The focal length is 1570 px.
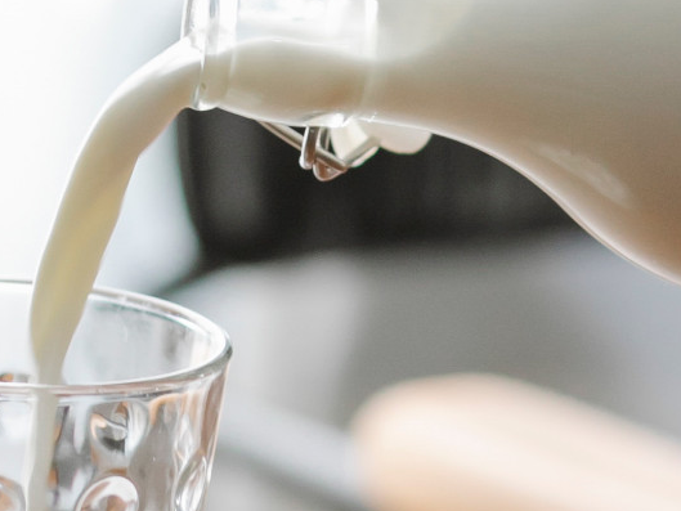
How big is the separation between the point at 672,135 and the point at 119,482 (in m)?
0.17

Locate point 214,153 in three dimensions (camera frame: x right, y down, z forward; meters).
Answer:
(-0.18, -0.14, 2.18)

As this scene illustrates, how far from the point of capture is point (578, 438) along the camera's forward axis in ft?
6.38

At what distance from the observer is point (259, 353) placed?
2.37m

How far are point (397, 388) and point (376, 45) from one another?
1.78 meters

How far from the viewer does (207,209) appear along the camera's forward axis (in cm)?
219

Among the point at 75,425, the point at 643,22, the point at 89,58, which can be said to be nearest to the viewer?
the point at 75,425

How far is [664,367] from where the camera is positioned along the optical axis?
8.67ft

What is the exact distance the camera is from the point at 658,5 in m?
0.40

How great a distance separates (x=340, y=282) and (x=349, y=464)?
1.86 ft

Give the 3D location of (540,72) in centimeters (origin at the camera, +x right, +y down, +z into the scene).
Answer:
(5, -5, 41)

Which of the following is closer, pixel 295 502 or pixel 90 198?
pixel 90 198

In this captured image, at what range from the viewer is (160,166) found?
210 cm

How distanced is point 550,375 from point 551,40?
2290 millimetres

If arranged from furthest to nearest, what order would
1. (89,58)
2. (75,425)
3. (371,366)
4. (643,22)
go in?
(371,366), (89,58), (643,22), (75,425)

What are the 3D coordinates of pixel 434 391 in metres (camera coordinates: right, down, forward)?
(0.12, 0.18, 2.06)

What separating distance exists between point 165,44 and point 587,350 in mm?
1056

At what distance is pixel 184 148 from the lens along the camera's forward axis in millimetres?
2135

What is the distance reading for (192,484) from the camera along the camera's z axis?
14.7 inches

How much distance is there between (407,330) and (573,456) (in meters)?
0.73

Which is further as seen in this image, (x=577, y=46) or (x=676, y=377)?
(x=676, y=377)

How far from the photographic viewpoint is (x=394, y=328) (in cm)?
254

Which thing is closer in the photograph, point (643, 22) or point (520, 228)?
point (643, 22)
